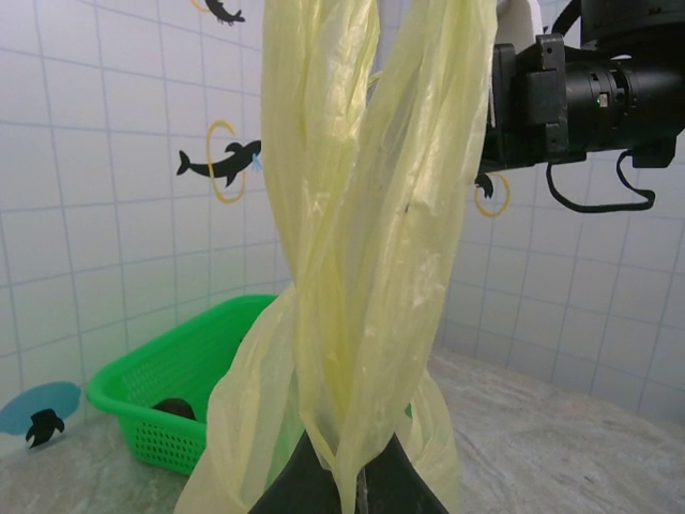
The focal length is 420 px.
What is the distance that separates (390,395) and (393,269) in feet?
0.075

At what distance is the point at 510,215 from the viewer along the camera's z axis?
76.9 centimetres

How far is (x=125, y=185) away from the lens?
55.6 cm

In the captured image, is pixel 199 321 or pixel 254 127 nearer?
pixel 199 321

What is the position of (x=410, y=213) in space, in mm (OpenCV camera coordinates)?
(13, -8, 78)

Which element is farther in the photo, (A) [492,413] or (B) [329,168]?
(A) [492,413]

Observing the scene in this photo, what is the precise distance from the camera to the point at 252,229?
74.2 centimetres

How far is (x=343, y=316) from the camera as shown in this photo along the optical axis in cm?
8.1

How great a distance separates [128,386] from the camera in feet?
1.639

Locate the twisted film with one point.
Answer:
[364, 268]

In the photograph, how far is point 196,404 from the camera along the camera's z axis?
583mm

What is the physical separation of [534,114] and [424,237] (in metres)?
0.173

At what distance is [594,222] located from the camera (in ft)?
2.257

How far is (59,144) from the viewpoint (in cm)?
48.6

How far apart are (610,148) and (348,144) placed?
24.2cm

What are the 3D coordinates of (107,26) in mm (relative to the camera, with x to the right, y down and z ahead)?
(-285, -283, 505)

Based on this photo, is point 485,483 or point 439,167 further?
point 485,483

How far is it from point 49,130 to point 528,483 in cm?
67.7
